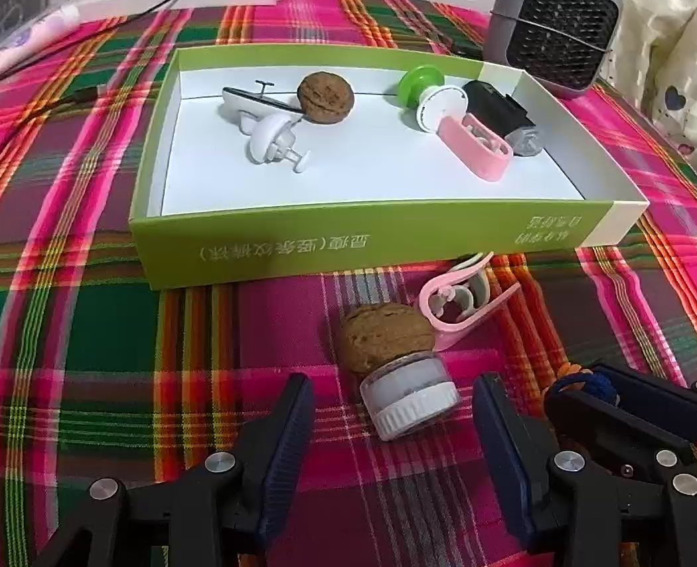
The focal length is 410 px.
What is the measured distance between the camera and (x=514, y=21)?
26.7cm

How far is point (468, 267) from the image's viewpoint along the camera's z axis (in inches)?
6.03

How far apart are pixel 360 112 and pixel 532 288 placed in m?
0.145

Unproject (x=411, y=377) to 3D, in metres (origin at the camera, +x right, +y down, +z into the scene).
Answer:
(0.017, 0.026, 0.111)

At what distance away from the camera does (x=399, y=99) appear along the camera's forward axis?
233 millimetres

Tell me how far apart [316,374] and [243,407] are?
0.088ft

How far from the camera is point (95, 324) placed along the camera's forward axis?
0.131 m

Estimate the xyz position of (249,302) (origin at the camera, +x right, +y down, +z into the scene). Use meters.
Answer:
(-0.036, 0.007, 0.147)

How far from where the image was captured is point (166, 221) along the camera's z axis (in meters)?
0.117

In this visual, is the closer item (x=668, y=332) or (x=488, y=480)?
(x=488, y=480)

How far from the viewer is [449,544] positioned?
10.4 centimetres

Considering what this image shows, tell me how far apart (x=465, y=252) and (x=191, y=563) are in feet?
0.491

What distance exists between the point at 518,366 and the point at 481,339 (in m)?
0.018

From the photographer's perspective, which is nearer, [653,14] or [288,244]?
[288,244]

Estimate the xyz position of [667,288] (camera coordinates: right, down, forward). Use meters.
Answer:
(0.188, 0.004, 0.189)

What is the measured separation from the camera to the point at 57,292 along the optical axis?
134mm

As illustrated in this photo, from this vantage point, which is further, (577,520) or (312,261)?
(312,261)

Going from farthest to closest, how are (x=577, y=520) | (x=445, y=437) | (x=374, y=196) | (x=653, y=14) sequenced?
1. (x=653, y=14)
2. (x=374, y=196)
3. (x=445, y=437)
4. (x=577, y=520)

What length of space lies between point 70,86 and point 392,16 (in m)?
0.341

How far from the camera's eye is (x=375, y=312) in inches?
4.90

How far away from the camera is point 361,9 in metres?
0.389

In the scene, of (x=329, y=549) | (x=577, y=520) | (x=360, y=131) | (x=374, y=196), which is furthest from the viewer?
(x=360, y=131)

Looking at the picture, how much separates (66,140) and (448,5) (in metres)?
0.530
